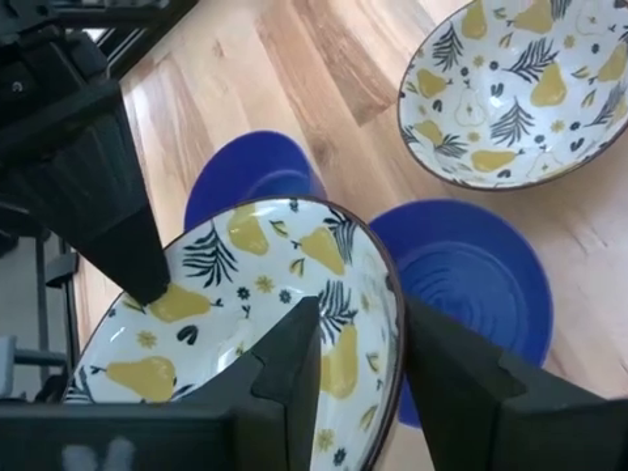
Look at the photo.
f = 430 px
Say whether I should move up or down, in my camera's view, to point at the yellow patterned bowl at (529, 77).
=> Up.
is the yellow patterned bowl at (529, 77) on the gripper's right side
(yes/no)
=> Yes.
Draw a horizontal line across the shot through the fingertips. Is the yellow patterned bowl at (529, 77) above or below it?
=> Above.
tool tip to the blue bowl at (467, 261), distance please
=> 17.0 centimetres.
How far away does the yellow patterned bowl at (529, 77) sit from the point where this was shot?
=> 25.6 centimetres.
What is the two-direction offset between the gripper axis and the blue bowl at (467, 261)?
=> Right: 8.0 centimetres; down: 4.8 centimetres.
